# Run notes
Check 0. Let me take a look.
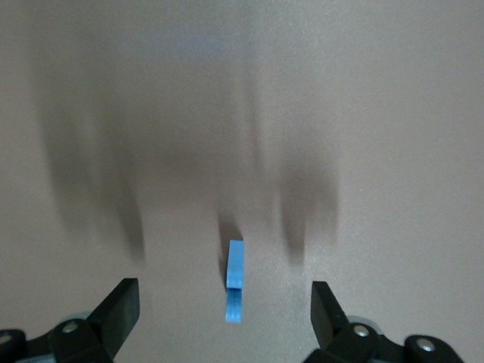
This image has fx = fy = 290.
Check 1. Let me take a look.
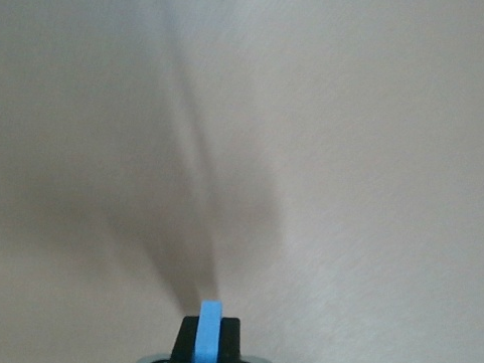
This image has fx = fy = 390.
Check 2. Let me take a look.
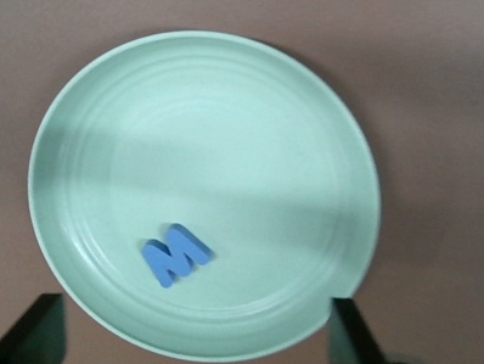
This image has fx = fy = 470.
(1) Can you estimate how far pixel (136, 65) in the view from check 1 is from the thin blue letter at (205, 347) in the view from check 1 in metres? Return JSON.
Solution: {"estimate_m": 0.121}
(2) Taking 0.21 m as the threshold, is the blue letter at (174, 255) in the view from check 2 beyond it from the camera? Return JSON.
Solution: {"estimate": true}
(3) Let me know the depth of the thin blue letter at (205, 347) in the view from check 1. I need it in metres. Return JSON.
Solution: {"estimate_m": 0.128}
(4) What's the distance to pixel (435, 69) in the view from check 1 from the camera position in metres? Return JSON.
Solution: {"estimate_m": 0.179}
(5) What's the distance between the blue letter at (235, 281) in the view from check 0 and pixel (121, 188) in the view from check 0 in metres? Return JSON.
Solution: {"estimate_m": 0.081}
